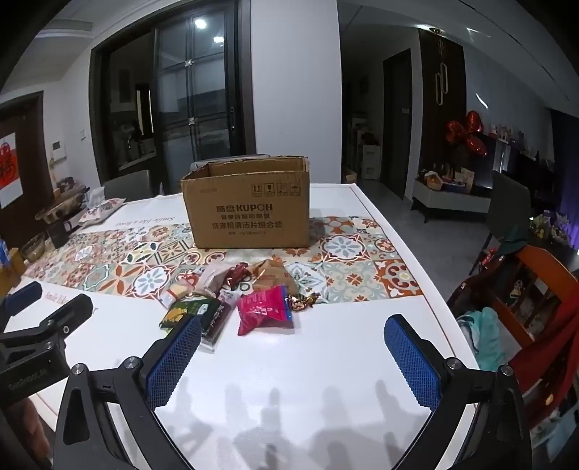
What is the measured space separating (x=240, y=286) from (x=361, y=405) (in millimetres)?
243

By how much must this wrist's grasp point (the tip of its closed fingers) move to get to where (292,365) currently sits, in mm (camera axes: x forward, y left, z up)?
(98, 1, -94)

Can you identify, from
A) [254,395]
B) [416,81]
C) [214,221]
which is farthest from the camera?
[416,81]

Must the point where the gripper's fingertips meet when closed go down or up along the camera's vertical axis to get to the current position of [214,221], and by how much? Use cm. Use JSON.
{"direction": "up", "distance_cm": 8.7}

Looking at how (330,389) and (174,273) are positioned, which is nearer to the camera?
(330,389)

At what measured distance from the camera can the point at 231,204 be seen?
0.375m

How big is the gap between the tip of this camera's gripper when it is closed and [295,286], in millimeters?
192

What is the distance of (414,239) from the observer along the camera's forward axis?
1.821m

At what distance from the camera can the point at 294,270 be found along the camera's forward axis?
1.213 feet

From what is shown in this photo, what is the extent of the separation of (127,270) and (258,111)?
131.1 cm

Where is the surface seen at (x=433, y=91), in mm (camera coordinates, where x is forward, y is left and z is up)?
(1587, -1512, 1698)

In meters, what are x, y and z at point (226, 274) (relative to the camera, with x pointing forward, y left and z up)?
(0.333, 0.102, -0.040)

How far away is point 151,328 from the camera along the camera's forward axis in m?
0.261

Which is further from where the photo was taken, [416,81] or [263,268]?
[416,81]

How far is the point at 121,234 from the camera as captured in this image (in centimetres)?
52.5

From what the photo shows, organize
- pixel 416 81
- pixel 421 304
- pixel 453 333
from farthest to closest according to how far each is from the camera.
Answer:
1. pixel 416 81
2. pixel 421 304
3. pixel 453 333

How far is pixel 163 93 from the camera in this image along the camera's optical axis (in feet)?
3.943

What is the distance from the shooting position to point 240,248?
0.431m

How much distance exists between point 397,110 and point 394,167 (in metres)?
0.879

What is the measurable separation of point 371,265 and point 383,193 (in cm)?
285.2

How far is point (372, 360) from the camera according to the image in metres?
0.224

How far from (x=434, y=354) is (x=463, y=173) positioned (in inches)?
109.38

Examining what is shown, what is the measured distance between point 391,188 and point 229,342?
11.044ft

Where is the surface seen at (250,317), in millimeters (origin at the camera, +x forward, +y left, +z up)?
(259, 51, -83)

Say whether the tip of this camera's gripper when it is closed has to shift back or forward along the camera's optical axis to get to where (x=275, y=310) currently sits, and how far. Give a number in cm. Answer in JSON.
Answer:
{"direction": "forward", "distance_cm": 13.2}

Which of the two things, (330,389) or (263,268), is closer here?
(330,389)

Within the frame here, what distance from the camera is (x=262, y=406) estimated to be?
0.609 feet
